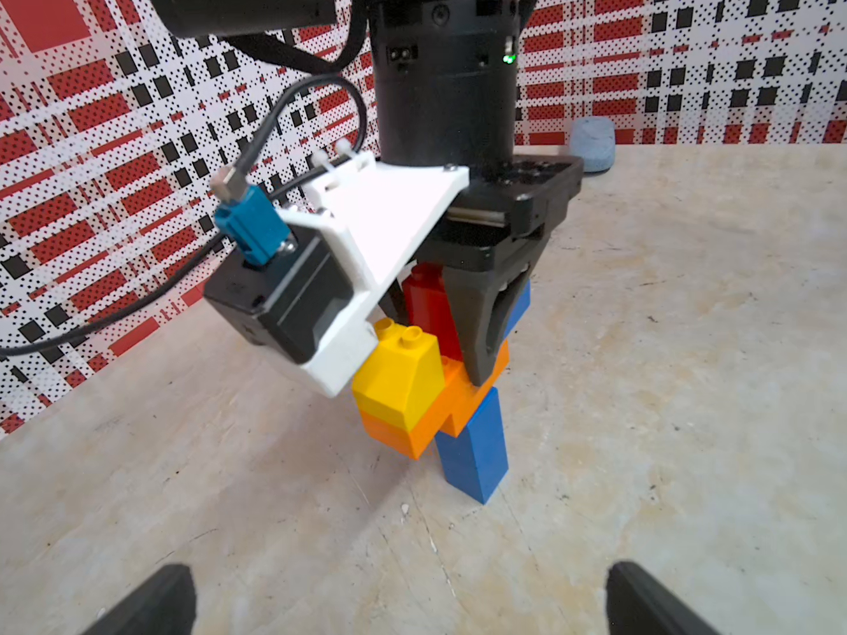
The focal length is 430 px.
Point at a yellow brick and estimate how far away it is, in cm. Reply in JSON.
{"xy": [398, 379], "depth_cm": 18.3}
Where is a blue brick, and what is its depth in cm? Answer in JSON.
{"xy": [471, 453], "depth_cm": 25.6}
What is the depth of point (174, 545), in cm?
32.3
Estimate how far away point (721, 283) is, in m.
0.38
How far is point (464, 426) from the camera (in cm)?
24.2
